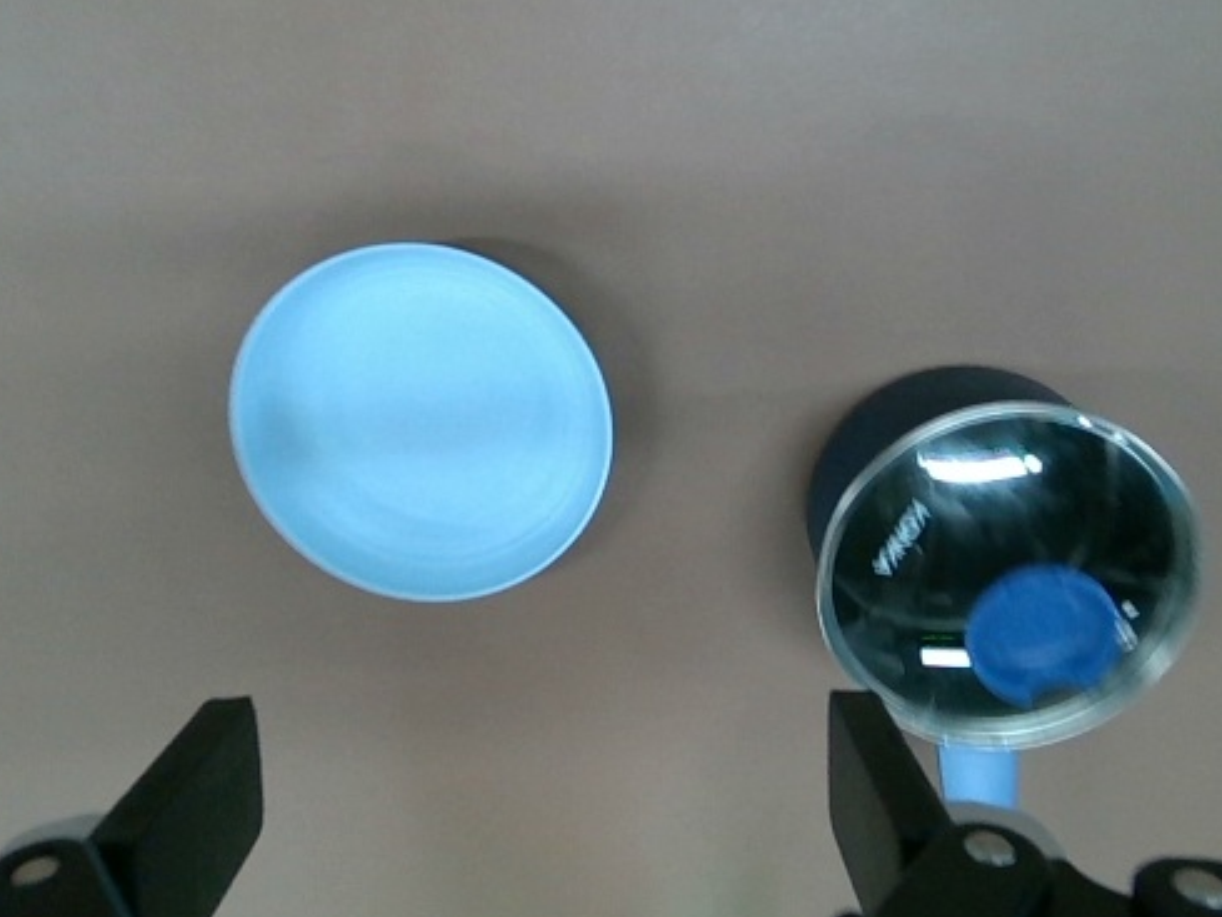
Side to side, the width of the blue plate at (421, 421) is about 19.8 centimeters.
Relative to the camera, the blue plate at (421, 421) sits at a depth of 51.9 centimeters.
